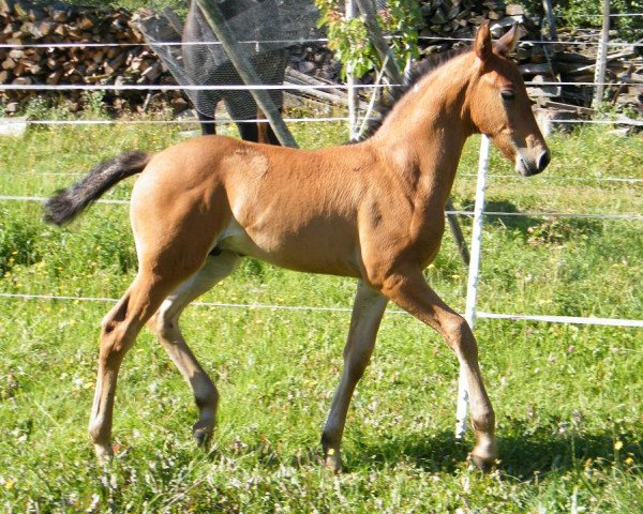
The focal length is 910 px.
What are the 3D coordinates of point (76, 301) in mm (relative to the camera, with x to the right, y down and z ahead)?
(-1788, 325, 6668)

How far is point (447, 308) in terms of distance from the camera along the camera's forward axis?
446 cm

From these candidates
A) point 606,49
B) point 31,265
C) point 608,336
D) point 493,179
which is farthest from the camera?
point 606,49

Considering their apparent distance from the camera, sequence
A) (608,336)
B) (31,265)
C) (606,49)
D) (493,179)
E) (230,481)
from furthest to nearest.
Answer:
(606,49) > (493,179) > (31,265) > (608,336) > (230,481)

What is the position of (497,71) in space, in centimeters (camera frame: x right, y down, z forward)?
(89, -93, 459)

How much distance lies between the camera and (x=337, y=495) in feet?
13.7

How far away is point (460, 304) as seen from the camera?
21.7ft

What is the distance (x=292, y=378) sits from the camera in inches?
221

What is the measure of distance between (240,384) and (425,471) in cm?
143

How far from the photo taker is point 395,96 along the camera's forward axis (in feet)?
16.0

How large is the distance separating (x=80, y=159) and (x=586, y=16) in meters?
10.8

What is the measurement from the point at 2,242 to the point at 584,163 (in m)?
6.02

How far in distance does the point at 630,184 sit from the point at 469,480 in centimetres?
587

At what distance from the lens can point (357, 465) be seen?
475 cm

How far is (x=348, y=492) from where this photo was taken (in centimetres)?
432

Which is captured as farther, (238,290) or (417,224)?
(238,290)

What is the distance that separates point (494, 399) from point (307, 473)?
57.5 inches

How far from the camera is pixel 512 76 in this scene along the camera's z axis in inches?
182

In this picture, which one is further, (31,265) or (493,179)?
(493,179)

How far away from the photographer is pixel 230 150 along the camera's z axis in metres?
4.73

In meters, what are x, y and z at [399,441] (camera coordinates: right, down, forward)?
(0.41, 0.99, 4.87)

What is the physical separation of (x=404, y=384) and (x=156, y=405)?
151 cm
